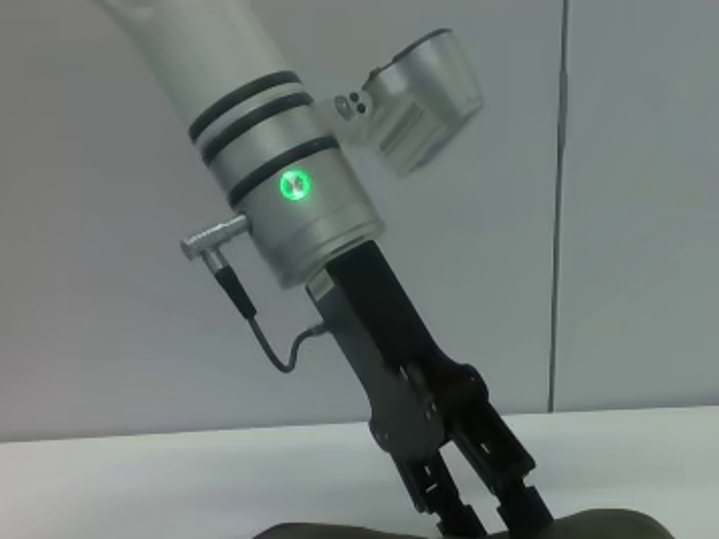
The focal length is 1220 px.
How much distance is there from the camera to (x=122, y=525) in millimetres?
646

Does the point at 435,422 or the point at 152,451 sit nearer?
the point at 435,422

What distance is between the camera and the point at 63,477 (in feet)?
2.350

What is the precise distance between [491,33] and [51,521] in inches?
15.51

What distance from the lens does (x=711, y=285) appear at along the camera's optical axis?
840 millimetres

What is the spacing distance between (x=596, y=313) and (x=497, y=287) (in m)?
0.074

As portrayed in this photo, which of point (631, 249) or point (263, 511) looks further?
point (631, 249)

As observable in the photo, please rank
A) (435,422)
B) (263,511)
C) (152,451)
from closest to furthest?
(435,422), (263,511), (152,451)

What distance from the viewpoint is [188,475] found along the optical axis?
71.5 centimetres

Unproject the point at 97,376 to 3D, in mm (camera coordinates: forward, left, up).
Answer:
(780, 162, -67)

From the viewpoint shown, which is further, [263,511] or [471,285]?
[471,285]

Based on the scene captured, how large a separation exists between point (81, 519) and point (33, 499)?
0.043 metres

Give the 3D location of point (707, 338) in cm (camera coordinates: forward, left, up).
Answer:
(84.7, -24.6, -4.8)

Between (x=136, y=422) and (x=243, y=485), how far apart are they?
11.9cm

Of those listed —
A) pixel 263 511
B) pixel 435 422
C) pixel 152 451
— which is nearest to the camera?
pixel 435 422

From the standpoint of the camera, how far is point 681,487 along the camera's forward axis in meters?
0.691

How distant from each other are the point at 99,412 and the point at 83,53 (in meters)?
0.221

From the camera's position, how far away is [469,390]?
56.1cm

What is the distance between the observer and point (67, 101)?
2.445ft

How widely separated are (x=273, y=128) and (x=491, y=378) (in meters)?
0.334

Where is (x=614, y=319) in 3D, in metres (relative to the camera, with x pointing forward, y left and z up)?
(0.832, -0.176, -0.035)

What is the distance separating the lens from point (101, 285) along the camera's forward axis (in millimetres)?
770

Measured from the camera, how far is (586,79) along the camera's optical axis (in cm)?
79.5
